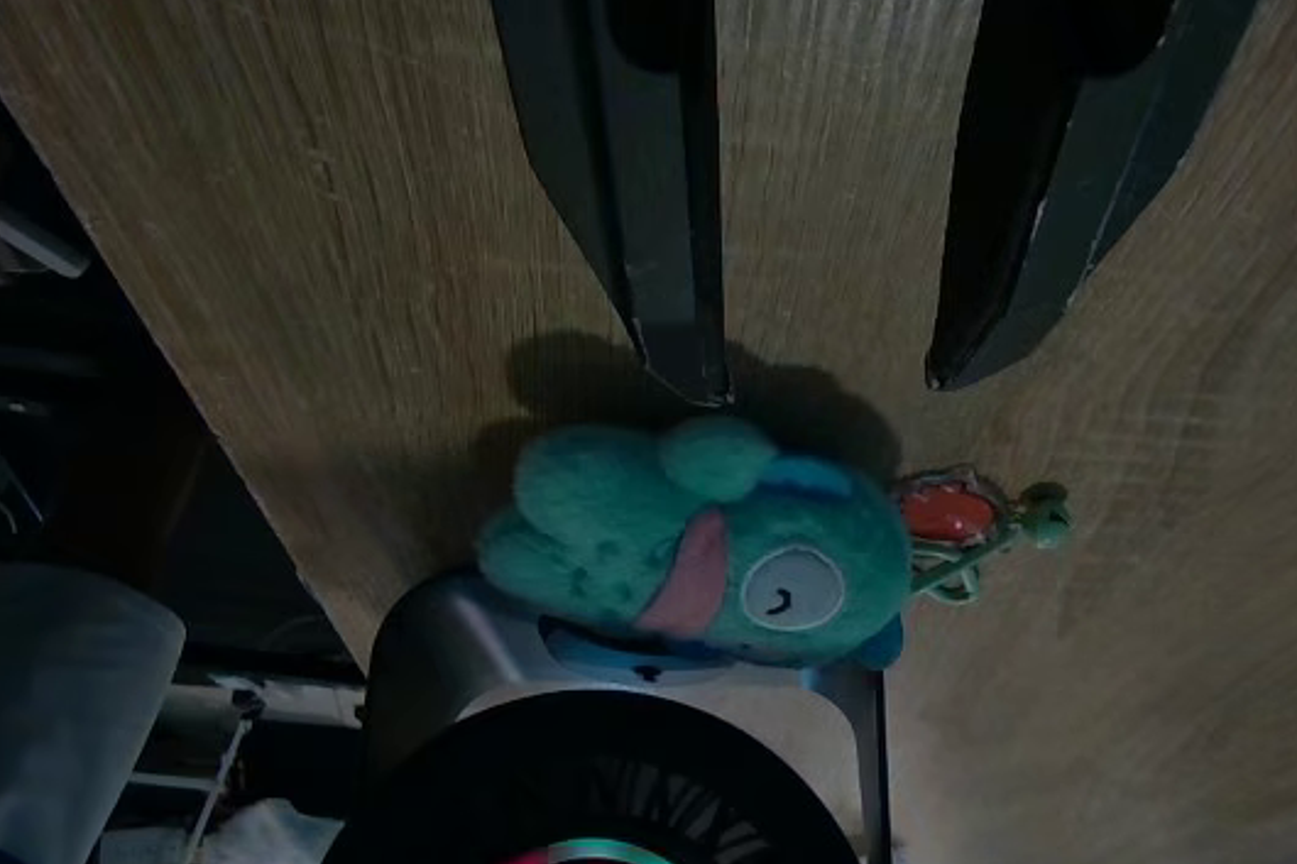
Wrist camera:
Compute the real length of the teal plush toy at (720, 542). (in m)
about 0.093 m
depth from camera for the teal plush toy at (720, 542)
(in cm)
about 21.5 cm
